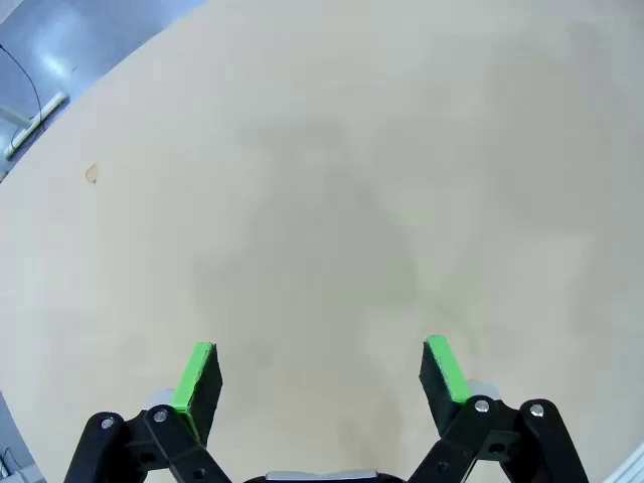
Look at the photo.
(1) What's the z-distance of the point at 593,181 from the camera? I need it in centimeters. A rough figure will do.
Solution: Looks like 24 centimetres.
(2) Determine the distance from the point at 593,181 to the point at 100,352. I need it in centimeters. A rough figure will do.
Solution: roughly 44 centimetres
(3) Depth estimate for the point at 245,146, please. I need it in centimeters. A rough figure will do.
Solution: 27 centimetres, roughly.
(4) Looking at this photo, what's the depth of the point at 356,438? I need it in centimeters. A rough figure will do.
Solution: Estimated at 24 centimetres.
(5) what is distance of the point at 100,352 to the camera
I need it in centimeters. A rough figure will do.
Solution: Approximately 27 centimetres.
